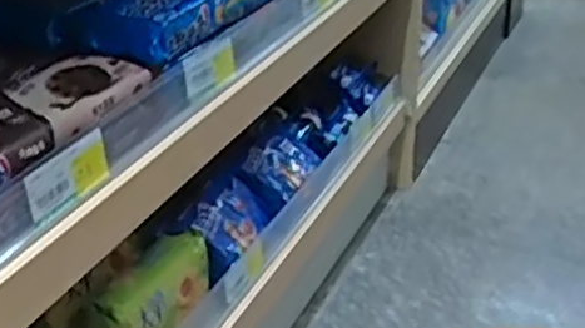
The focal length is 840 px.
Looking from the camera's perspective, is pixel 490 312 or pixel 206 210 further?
pixel 490 312

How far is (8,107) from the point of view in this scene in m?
0.563

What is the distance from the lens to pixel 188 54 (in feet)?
2.230

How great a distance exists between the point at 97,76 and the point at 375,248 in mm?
732

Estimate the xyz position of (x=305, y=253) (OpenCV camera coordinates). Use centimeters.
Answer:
(1.9, 13.8, 129.4)

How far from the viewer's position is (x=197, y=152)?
76.7 centimetres

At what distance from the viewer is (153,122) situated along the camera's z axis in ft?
2.119

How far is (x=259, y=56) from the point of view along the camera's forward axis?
0.788 meters

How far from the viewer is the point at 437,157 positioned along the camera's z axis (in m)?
1.471

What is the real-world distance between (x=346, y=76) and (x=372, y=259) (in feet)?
0.905

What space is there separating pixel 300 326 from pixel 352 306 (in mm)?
75

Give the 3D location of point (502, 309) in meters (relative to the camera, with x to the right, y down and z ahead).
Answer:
(0.286, 0.198, 1.139)

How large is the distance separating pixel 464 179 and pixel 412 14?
0.307 metres

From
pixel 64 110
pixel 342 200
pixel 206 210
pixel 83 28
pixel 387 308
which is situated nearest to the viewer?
pixel 64 110

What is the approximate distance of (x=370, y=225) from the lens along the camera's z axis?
135.9cm

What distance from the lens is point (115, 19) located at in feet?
2.161

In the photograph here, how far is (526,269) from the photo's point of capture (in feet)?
3.852

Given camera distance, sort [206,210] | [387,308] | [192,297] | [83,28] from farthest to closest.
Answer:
[387,308], [206,210], [192,297], [83,28]

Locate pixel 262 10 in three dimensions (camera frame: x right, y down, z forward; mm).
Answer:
(-28, -143, 788)

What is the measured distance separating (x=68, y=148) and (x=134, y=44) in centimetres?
12.4

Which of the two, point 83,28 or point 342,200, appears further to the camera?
point 342,200

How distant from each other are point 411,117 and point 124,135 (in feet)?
2.614

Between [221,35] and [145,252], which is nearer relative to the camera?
[221,35]
